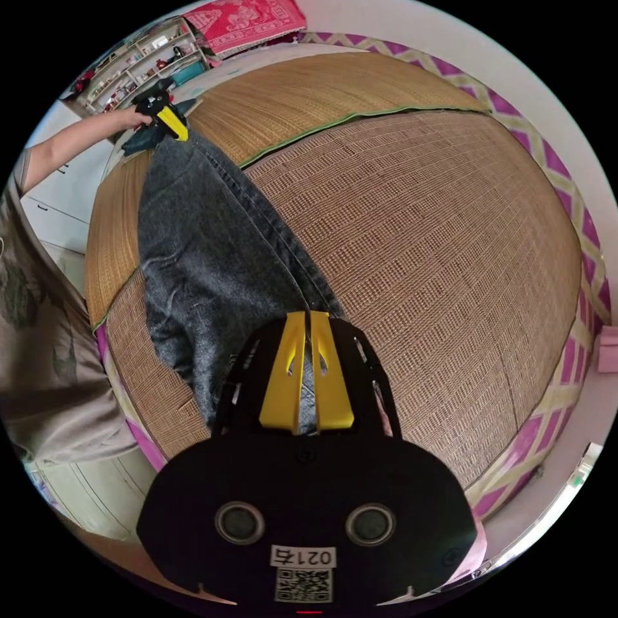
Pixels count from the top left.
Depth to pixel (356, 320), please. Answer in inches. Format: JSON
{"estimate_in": 12.6}
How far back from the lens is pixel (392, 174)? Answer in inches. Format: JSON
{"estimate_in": 13.0}
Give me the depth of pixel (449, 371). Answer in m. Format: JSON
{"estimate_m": 0.280}
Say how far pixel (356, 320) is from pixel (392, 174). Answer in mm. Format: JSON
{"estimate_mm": 345}
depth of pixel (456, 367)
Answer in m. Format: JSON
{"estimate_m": 0.280}
